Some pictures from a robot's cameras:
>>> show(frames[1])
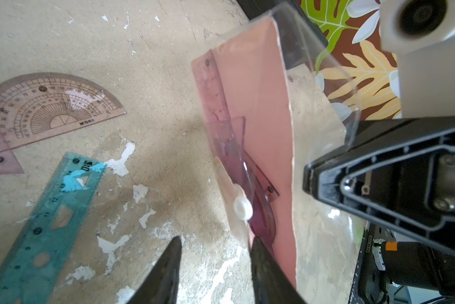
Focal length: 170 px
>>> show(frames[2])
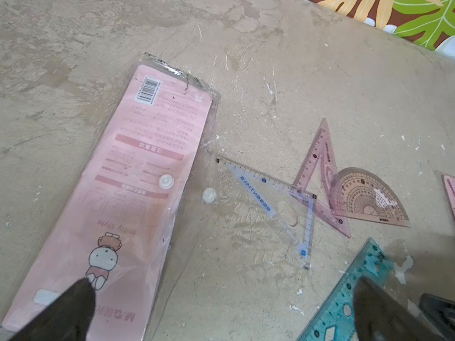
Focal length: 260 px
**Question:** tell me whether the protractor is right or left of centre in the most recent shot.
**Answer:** right

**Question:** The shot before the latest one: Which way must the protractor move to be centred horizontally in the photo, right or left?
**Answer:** right

